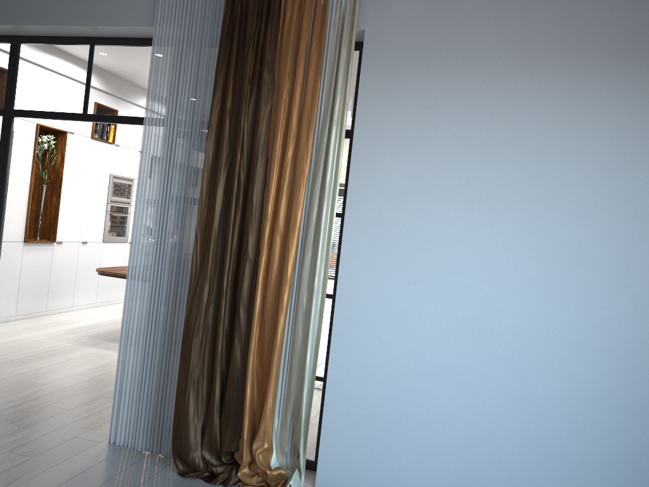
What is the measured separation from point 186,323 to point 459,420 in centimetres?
165

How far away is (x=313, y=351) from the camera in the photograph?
326cm

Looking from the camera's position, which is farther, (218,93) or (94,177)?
(94,177)

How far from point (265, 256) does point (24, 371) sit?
2940mm

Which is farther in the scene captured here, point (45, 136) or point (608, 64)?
point (45, 136)

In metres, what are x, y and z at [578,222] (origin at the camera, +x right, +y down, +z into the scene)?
(1.34, -0.03, 2.96)

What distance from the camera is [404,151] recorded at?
321 centimetres

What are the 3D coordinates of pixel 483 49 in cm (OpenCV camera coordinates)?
(88, -99, 311)

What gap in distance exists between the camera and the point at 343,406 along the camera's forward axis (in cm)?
327

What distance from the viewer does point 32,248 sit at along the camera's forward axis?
6912 millimetres

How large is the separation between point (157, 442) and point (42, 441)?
0.73 meters

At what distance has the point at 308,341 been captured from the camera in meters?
3.17

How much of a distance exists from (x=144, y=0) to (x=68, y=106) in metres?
1.00

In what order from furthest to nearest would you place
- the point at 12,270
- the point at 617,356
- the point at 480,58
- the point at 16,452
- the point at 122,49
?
the point at 12,270, the point at 122,49, the point at 16,452, the point at 480,58, the point at 617,356

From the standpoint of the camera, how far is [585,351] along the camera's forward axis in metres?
2.93

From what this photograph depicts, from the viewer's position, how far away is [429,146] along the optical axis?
3.17 m

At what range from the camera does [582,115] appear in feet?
9.72

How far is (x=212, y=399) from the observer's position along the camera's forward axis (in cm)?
327

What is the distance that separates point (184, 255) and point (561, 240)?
2.20m

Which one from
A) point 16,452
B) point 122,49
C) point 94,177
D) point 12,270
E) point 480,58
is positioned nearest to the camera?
point 480,58

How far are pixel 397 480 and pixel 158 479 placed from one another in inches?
53.5

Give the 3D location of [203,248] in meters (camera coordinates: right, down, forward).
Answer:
(-0.71, 0.12, 3.33)
